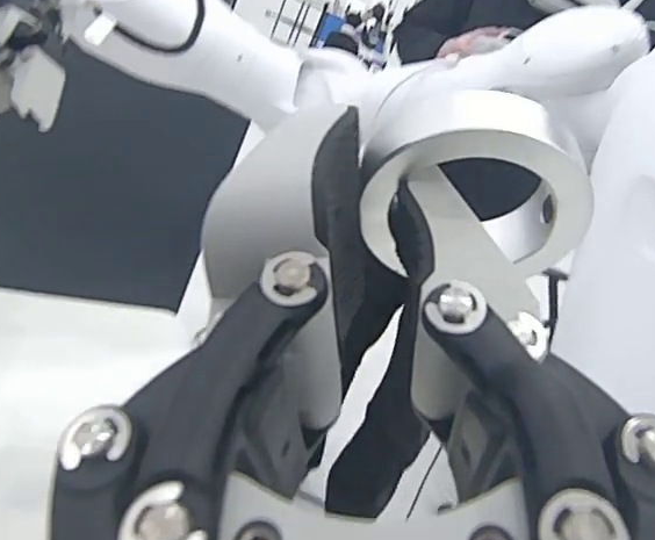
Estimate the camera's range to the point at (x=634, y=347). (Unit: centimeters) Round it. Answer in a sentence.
In camera coordinates, the point at (x=634, y=347) has a depth of 30 centimeters.
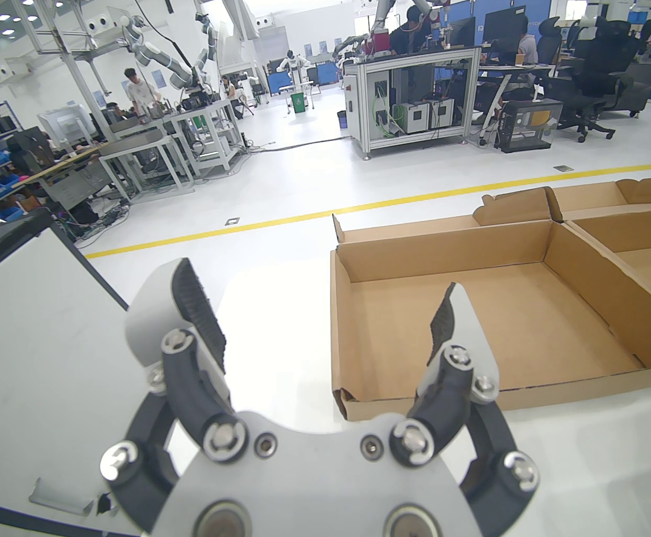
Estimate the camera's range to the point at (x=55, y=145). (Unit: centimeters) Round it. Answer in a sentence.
In camera coordinates, the point at (x=55, y=145) has a depth of 261 centimeters.
